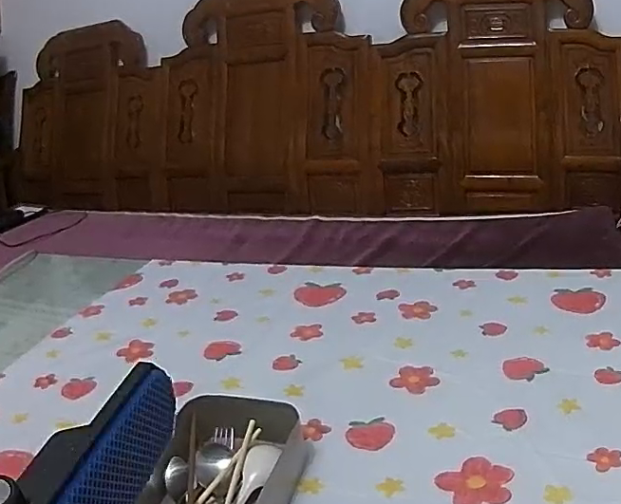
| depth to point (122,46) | 6 feet |
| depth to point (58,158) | 7 feet |
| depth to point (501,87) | 5 feet |
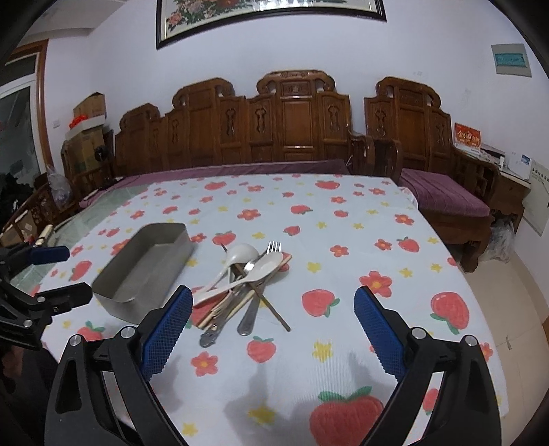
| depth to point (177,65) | 4 feet |
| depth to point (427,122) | 3 feet |
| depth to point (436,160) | 4 feet |
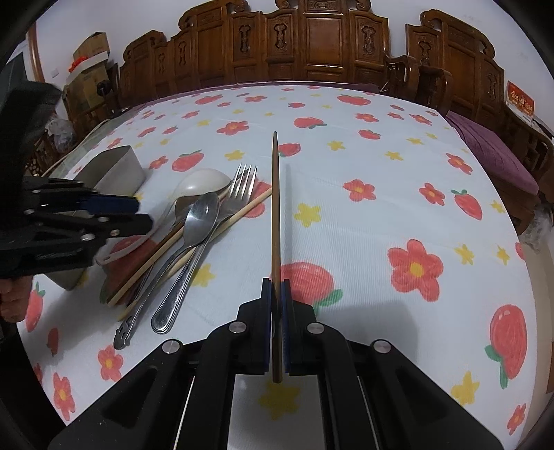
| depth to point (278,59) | 3 feet |
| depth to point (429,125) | 1 foot |
